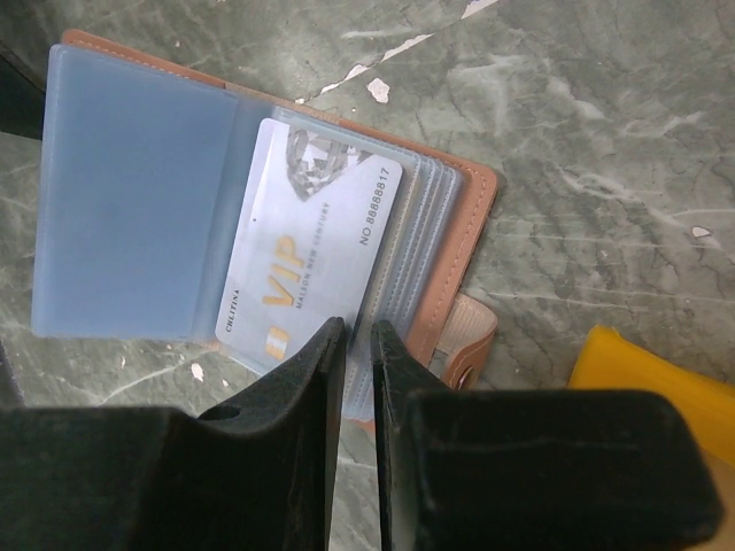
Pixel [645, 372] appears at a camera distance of 4 inches.
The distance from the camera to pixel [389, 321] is 6 inches.
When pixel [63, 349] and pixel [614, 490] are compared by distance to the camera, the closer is pixel [614, 490].
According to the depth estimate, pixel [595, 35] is 5 inches from the camera.
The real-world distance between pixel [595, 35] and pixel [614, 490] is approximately 5 inches.
